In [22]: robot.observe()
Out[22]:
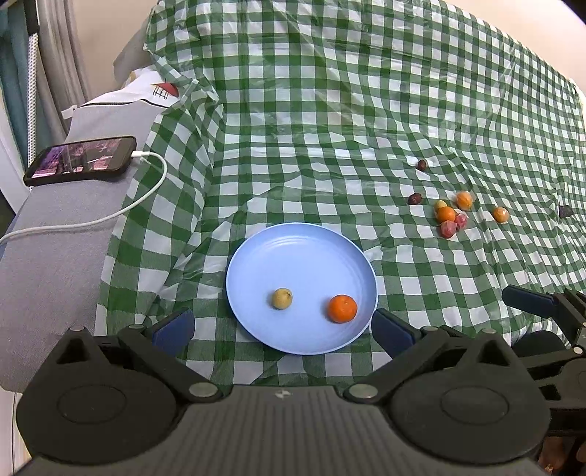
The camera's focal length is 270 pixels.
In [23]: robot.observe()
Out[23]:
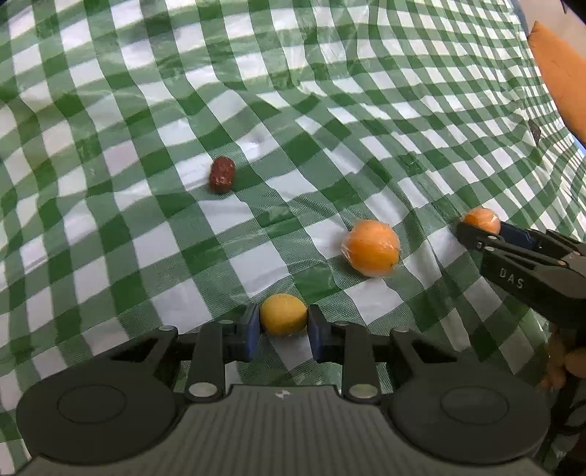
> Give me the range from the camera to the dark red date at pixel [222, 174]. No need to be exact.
21 cm
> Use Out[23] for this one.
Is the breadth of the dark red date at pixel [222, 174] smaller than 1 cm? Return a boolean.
false
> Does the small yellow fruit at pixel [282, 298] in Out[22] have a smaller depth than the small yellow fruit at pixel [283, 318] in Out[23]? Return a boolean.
false
